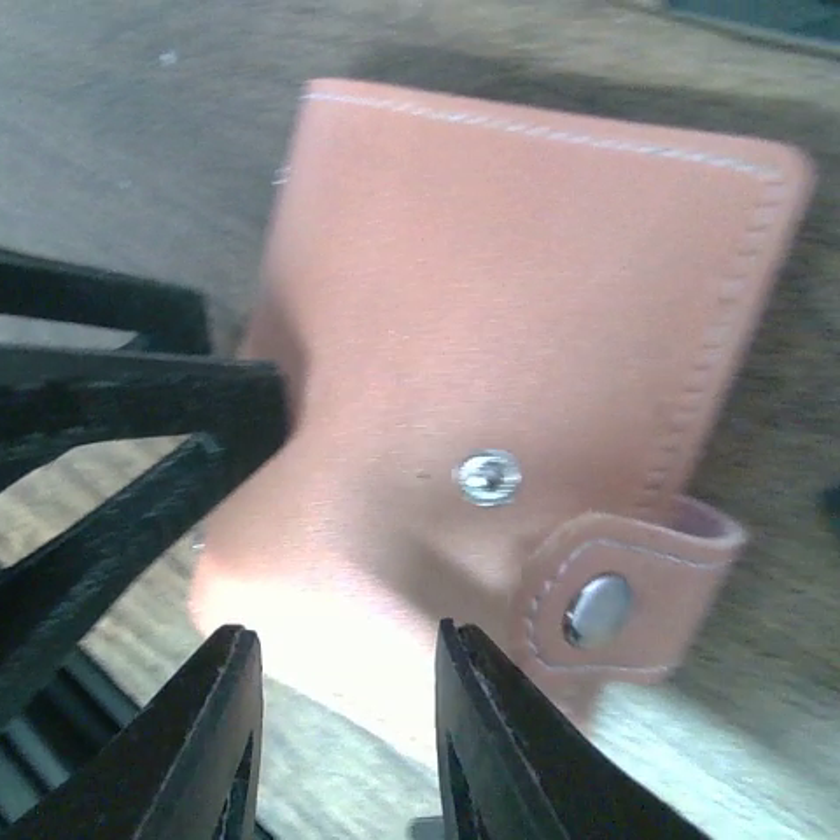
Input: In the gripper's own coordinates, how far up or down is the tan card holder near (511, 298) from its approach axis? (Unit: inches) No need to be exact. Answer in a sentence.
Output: Move 2in up.
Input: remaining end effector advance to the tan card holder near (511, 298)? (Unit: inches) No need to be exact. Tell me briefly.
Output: 1in from the fingertips.
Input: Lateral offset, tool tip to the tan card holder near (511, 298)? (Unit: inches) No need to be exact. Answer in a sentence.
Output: It comes to 1in right.
